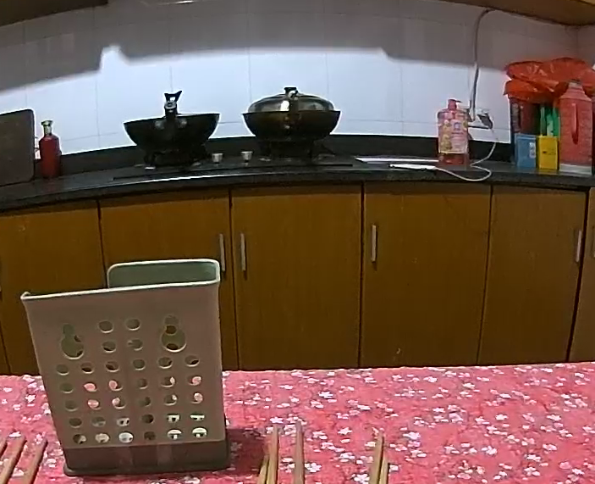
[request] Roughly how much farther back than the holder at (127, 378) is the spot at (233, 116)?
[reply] 1.65 m
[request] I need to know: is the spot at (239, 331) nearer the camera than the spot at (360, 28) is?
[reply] Yes
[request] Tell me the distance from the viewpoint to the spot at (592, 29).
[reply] 1.94 m
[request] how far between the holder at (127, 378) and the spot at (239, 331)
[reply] 1.24 m
